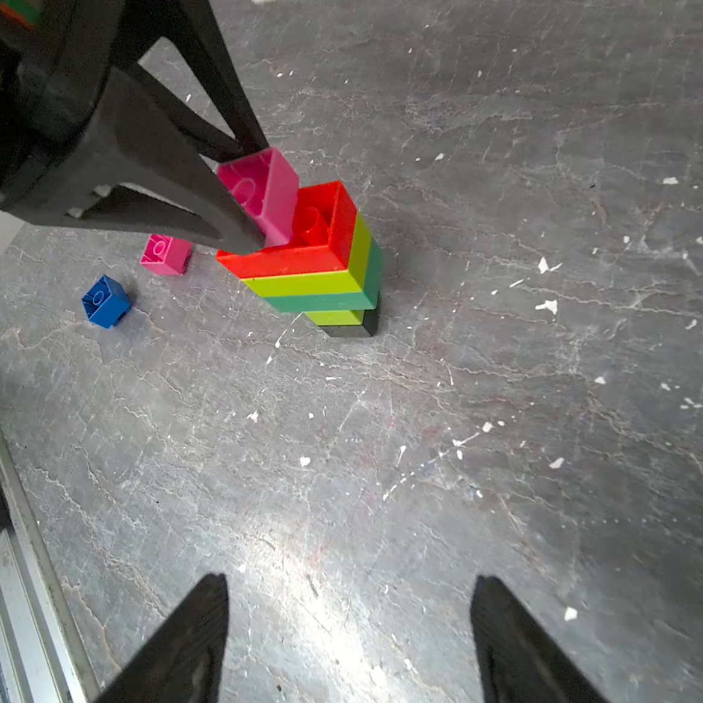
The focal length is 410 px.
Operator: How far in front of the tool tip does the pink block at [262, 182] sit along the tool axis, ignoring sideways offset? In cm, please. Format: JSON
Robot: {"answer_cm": 11.6}
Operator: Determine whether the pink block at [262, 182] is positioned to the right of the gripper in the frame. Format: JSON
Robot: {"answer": false}
